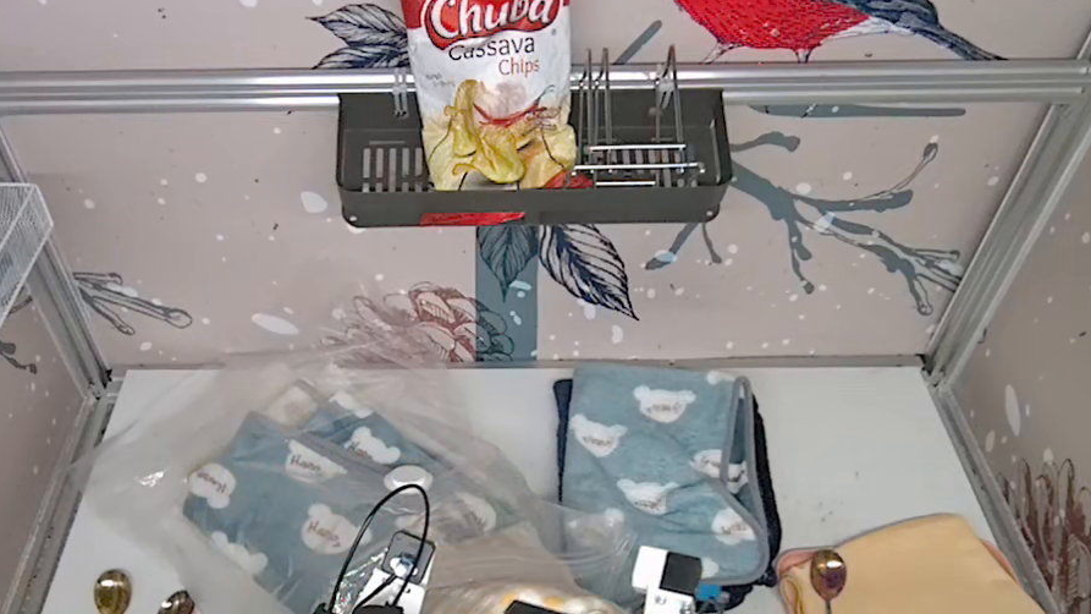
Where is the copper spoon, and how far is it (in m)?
(175, 609), 0.981 m
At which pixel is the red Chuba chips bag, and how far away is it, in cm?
(486, 10), 83.1 cm
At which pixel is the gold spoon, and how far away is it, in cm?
(113, 591), 99.5 cm
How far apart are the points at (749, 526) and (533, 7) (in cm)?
56.4
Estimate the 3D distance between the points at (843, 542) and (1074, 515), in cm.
25.9
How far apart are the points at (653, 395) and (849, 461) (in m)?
0.264
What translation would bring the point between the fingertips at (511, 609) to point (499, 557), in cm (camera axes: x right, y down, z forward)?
-0.2, -0.6, 26.1
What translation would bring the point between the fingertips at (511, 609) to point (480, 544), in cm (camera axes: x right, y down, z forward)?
-2.1, -1.8, 26.9
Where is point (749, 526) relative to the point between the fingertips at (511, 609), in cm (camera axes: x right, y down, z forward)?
26.8, -3.8, 27.1
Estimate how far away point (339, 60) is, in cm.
97.0
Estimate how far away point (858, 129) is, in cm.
104.0
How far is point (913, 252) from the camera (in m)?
1.178
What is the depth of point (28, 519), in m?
1.136
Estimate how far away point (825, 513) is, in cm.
107.9
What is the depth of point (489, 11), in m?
0.831
